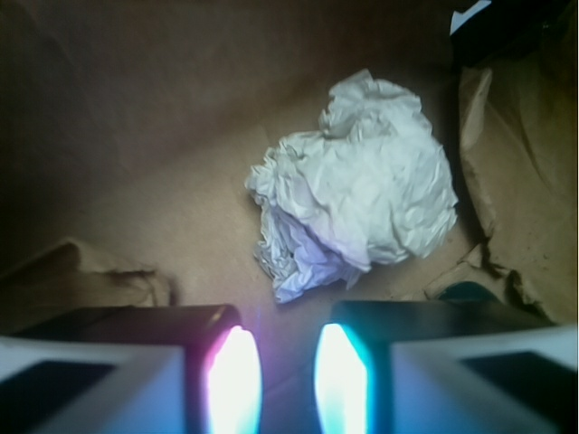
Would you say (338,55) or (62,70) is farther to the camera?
(338,55)

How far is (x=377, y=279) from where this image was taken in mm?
93

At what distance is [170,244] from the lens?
85 millimetres

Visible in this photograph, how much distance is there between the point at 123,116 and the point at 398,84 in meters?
0.10

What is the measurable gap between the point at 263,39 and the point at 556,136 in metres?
0.12

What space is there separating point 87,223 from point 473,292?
0.359ft

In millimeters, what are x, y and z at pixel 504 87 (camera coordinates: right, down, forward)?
(92, -54, 111)

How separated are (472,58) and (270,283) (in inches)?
4.72

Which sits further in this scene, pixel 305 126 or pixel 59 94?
pixel 305 126

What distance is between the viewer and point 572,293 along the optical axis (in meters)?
0.10

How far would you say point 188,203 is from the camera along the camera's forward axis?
0.289 ft

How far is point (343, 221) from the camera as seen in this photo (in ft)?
0.21

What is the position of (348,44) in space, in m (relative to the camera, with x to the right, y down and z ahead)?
(0.025, -0.061, 0.100)

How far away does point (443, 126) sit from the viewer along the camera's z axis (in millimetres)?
114

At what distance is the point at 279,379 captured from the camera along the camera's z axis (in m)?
0.08

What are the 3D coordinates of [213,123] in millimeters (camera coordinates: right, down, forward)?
(-19, -30, 90)

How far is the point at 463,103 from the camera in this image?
0.300 feet

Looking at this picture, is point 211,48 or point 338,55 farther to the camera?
point 338,55

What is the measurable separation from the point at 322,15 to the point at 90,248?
0.10m

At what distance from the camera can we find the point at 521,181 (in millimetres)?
110
